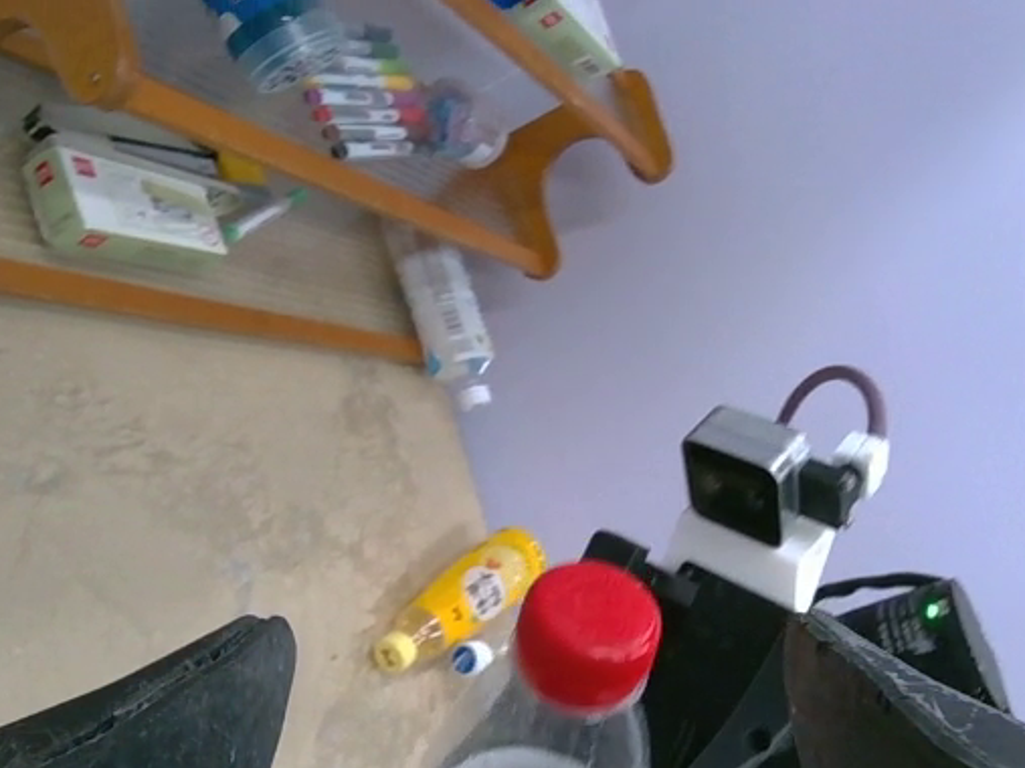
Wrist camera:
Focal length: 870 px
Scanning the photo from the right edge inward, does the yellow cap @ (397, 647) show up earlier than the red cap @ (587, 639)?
No.
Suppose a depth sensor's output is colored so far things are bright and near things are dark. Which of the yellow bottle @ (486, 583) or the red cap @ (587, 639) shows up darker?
The red cap.
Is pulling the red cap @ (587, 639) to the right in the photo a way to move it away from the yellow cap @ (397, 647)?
Yes.
